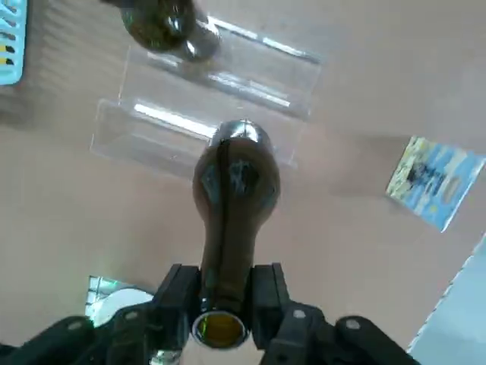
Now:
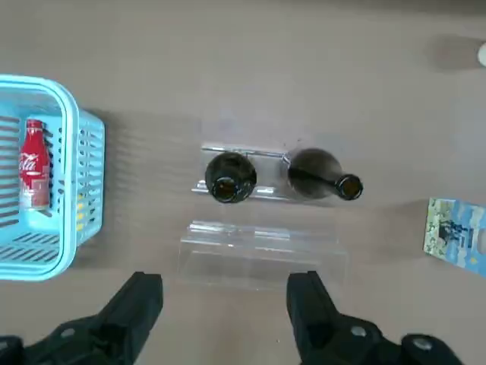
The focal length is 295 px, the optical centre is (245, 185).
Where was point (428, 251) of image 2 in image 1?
[390, 193]
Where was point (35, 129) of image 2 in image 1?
out of view
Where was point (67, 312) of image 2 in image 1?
out of view
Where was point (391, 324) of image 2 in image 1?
[328, 258]
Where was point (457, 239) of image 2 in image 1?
[425, 184]
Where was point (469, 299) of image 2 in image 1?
[413, 250]
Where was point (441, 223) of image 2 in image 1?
[414, 165]
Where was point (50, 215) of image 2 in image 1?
out of view
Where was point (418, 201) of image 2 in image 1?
[398, 137]
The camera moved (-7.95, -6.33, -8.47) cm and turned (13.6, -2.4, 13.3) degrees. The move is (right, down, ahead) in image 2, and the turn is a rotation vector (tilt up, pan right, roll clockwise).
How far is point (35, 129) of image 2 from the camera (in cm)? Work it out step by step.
Match in image 1: out of view, so can't triangulate
Estimated depth ≈ 59.1 cm
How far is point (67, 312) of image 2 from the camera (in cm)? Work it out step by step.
Match in image 1: out of view, so can't triangulate
Estimated depth ≈ 66.1 cm
